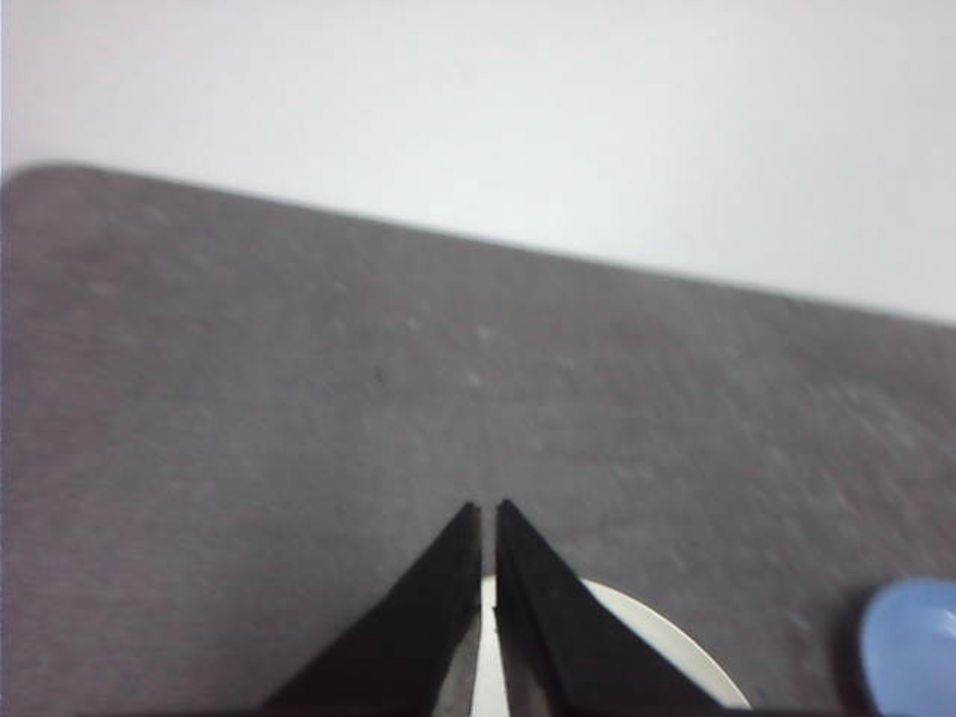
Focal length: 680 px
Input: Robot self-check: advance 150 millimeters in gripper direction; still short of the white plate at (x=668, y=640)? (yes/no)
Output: Yes.
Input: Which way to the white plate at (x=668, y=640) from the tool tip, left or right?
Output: Right.
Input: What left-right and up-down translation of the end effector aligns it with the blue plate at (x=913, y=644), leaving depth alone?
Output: Right by 267 millimeters / down by 248 millimeters.
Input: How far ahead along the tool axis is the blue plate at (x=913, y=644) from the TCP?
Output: 234 millimeters.
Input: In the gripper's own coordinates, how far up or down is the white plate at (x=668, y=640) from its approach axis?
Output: Down by 207 millimeters.
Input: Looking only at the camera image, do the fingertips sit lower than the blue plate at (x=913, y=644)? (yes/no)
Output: No.
